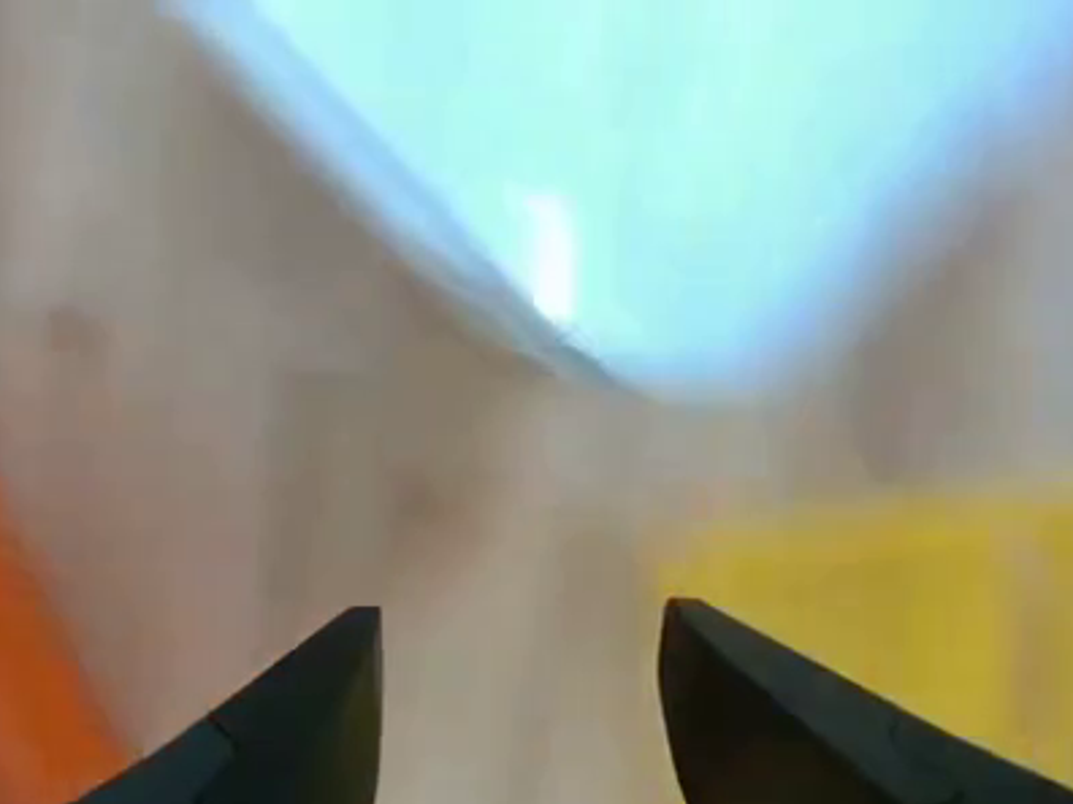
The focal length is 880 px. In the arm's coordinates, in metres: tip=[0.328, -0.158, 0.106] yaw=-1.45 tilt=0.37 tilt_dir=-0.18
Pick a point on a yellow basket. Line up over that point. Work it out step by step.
Yellow basket: at (993, 675)
Going straight down, the gripper lands at: (421, 557)
Error right in the picture ≈ 0.162 m
Error up in the picture ≈ -0.034 m
Picture right, in the arm's axes = (cos(yaw), sin(yaw)) = (cos(-1.45), sin(-1.45)) = (0.121, -0.993)
Picture up, in the arm's axes = (-sin(yaw), cos(yaw)) = (0.993, 0.121)
Move = error right × picture right + error up × picture up = 0.162 × (0.121, -0.993) + (-0.034) × (0.993, 0.121) = (-0.014, -0.165) m
Goal = tip + move = (0.328, -0.158) + (-0.014, -0.165) = (0.314, -0.323) m
Distance to move = √((-0.014)² + (-0.165)²) = 0.166 m
Already lined up (within 0.02 m)? 0.166 ≥ 0.02, so no
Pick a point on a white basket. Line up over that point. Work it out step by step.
White basket: at (697, 163)
Going straight down, the gripper lands at: (421, 557)
Error right in the picture ≈ 0.072 m
Error up in the picture ≈ 0.104 m
Picture right, in the arm's axes = (cos(yaw), sin(yaw)) = (cos(-1.45), sin(-1.45)) = (0.121, -0.993)
Picture up, in the arm's axes = (-sin(yaw), cos(yaw)) = (0.993, 0.121)
Move = error right × picture right + error up × picture up = 0.072 × (0.121, -0.993) + 0.104 × (0.993, 0.121) = (0.112, -0.059) m
Goal = tip + move = (0.328, -0.158) + (0.112, -0.059) = (0.440, -0.217) m
Distance to move = √(0.112² + (-0.059)²) = 0.127 m
Already lined up (within 0.02 m)? 0.127 ≥ 0.02, so no
